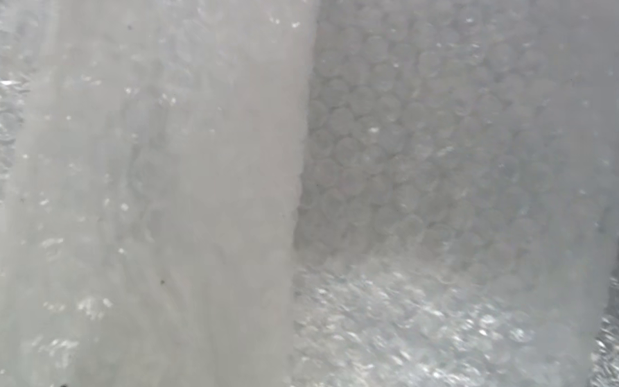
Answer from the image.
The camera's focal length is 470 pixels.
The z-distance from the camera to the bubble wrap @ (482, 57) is 0.175 meters.
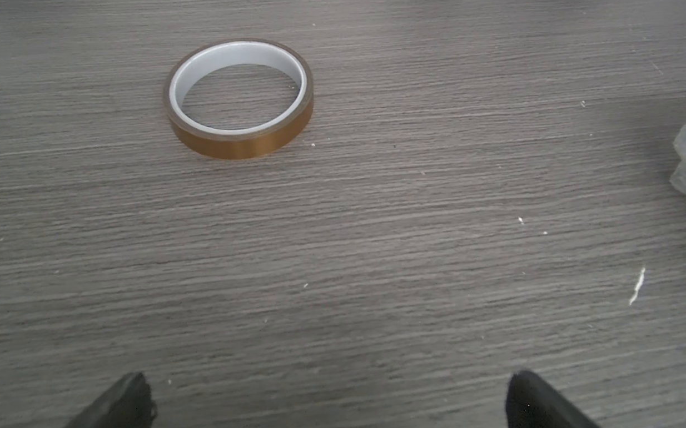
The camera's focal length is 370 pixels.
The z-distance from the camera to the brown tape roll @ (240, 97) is 0.240 meters.
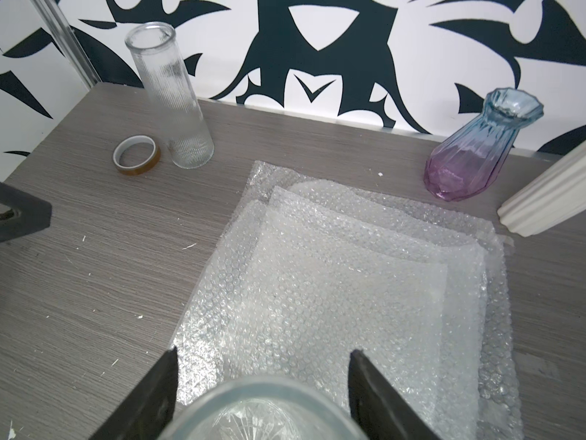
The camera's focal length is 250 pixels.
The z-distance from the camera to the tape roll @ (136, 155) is 0.469 meters.
